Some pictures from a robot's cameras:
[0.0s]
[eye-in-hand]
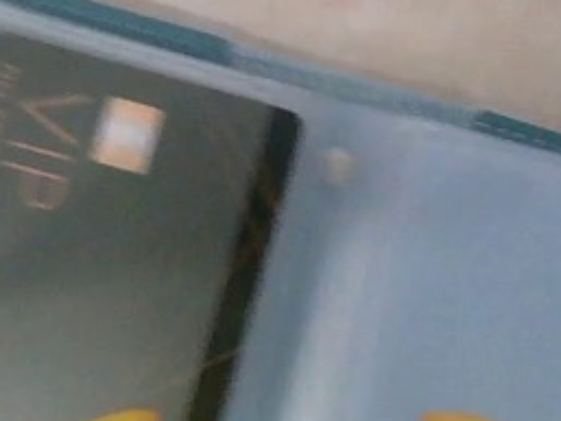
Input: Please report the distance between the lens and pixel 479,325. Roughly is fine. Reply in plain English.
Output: I'd say 145 millimeters.
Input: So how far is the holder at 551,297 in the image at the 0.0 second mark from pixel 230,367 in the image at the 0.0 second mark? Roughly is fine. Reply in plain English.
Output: Roughly 55 millimeters in a straight line.
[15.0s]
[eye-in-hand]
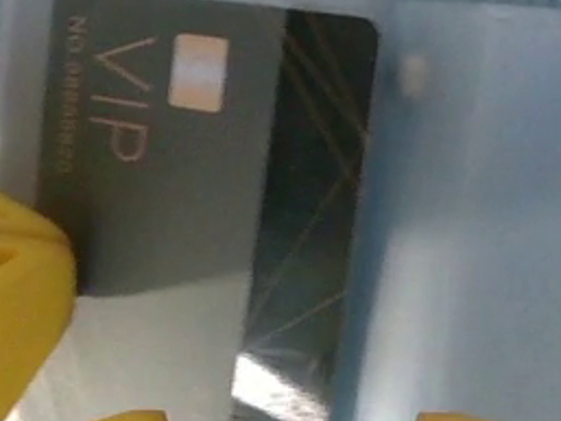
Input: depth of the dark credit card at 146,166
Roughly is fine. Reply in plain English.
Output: Somewhere near 130 millimeters.
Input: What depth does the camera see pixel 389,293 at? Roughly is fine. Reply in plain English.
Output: Around 121 millimeters.
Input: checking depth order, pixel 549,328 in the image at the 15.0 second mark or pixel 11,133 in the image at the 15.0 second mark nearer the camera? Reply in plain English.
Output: Pixel 549,328 in the image at the 15.0 second mark, it seems.
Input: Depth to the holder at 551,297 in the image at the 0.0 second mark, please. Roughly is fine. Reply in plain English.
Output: Close to 146 millimeters.
